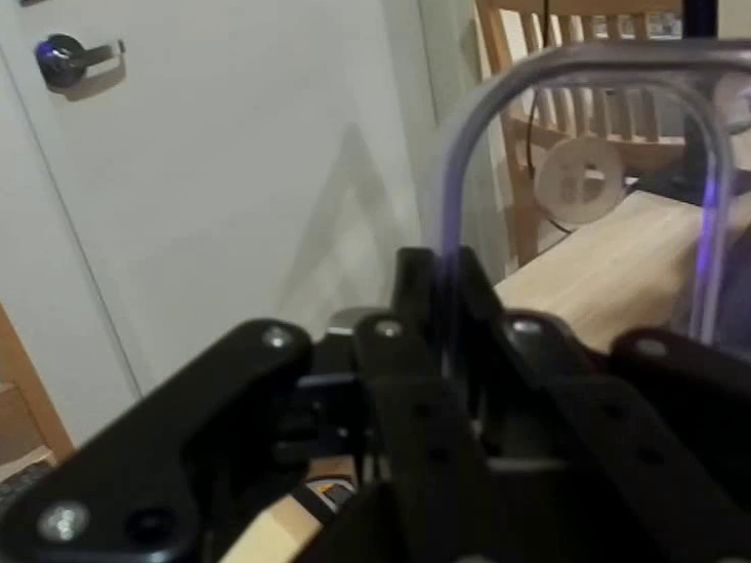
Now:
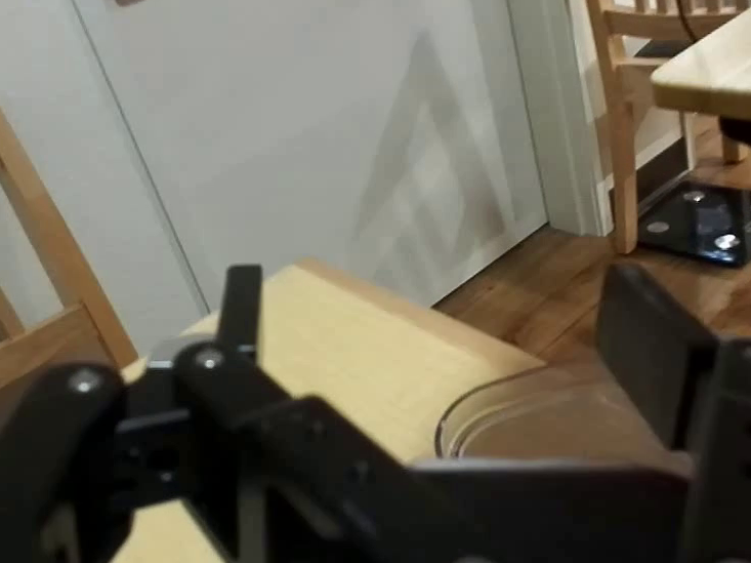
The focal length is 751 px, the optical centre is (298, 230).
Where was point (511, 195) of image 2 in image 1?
hidden
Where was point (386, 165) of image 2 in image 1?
[312, 242]
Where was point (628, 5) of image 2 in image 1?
[534, 118]
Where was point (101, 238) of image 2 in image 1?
[38, 319]
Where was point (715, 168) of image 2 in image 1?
hidden
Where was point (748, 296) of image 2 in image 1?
hidden
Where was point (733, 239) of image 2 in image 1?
hidden
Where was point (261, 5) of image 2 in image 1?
[202, 100]
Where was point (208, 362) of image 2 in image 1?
on the gripper
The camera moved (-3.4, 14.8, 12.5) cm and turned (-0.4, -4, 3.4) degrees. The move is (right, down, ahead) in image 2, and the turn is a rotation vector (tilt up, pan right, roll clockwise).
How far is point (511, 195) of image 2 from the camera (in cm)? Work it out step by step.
Match in image 1: hidden, so can't triangulate
Depth ≈ 183.4 cm
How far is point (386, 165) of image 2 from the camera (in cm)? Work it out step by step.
Match in image 1: (312, 242)
Lens distortion: small
Without the rotation = (312, 242) rotated by (0.4, 4, -3.4) degrees = (365, 234)
Shift in y = 234 - 165 = 69 px
Pixels from centre = 234 - 230 = 4 px
Depth = (focal length × move down - pixels from centre × move ahead) / shift = (751 × 14.8 - 4 × 12.5) / 69 = (11114.8 - 50) / 69 = 11064.8 / 69 = 160.4 cm
